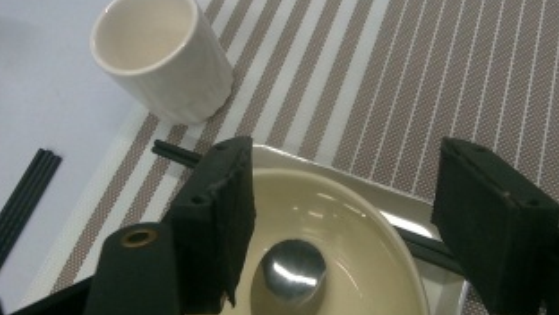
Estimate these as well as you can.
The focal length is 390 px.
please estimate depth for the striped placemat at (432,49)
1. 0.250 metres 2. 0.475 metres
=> 1. 0.250 metres
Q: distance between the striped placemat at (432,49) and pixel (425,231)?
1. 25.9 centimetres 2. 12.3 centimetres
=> 2. 12.3 centimetres
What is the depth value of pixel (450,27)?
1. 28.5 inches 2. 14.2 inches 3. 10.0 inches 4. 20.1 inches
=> 3. 10.0 inches
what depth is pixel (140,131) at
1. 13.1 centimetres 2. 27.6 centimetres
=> 2. 27.6 centimetres
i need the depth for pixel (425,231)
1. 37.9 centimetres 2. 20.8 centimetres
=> 2. 20.8 centimetres
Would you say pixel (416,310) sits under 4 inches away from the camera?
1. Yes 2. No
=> 2. No
